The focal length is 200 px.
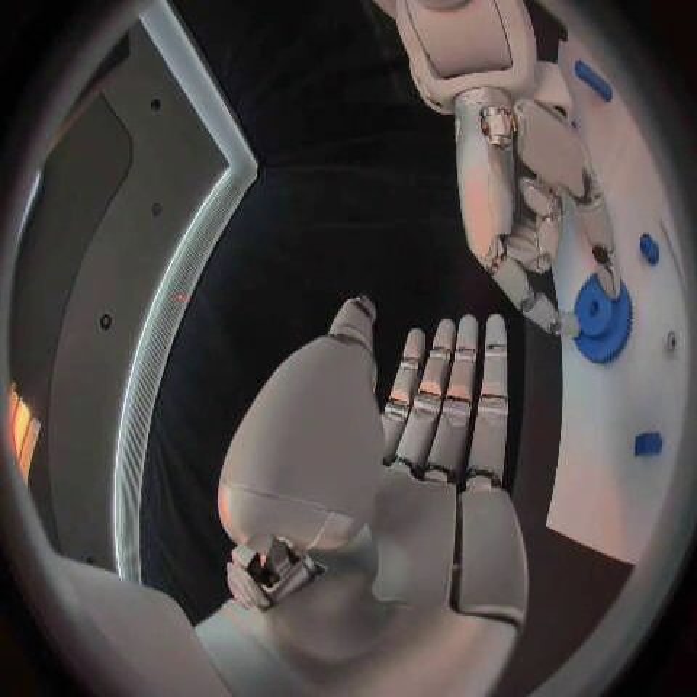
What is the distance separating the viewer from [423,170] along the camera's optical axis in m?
0.924

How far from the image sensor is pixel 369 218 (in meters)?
0.866

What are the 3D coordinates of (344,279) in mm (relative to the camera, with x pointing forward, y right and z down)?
(768, -23, -220)

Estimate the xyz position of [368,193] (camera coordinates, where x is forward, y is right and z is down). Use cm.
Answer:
(93.3, 9.2, -66.0)

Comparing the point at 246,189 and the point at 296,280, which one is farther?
the point at 246,189

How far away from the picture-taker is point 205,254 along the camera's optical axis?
98.6 cm

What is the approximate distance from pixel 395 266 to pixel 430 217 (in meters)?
0.304

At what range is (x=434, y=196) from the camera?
83.9 centimetres

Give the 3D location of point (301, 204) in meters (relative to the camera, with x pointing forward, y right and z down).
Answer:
(1.002, -0.282, -0.663)

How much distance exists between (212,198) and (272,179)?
44.6 centimetres

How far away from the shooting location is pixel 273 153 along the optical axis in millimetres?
1208

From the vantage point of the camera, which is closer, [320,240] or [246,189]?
[320,240]

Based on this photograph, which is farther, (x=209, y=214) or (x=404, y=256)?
(x=209, y=214)

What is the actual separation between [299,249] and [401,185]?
24.08 inches

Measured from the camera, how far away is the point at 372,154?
102.4 centimetres

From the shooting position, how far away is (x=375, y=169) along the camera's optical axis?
101.1cm

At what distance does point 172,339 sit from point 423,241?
1.323m

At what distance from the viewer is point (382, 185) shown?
3.085 ft

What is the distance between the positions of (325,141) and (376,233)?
845mm

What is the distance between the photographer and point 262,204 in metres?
1.095

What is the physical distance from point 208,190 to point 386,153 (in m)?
1.213
